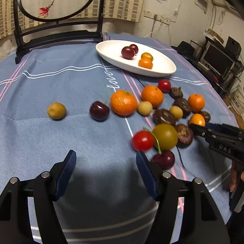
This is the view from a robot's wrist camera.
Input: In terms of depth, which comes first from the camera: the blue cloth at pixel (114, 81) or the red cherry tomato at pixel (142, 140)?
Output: the red cherry tomato
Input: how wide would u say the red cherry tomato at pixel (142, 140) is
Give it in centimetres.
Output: about 2.9 centimetres
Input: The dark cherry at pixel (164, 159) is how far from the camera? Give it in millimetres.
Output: about 120 millimetres
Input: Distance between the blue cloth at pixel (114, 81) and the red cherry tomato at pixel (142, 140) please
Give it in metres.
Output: about 0.155 metres
